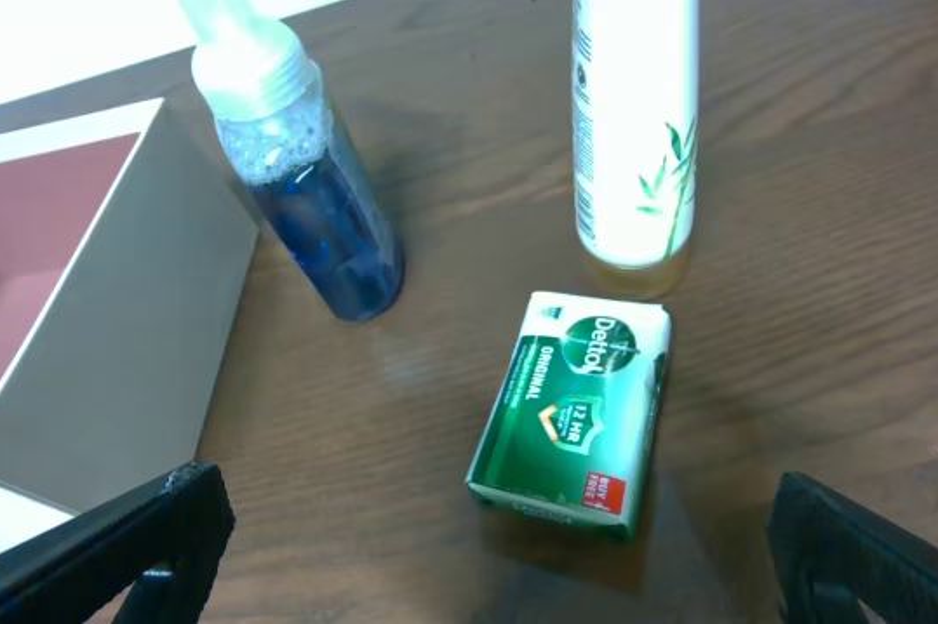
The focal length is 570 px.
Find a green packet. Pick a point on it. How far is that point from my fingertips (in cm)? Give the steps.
Where the fingertips would meet: pixel (489, 516), depth ≈ 9.5 cm
Green packet: pixel (559, 459), depth ≈ 19.1 cm
Ahead = object depth - fingertip depth = 19.1 - 9.5 = 9.6 cm
Right of the fingertips ≈ 2.3 cm
Down from the fingertips ≈ 1.6 cm
Straight-line distance = sqrt(ahead^2 + right^2 + down^2) = sqrt(9.6^2 + 2.3^2 + 1.6^2) = 10.0 cm
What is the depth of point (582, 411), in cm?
19.9
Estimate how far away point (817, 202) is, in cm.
26.8
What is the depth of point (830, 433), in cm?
20.3
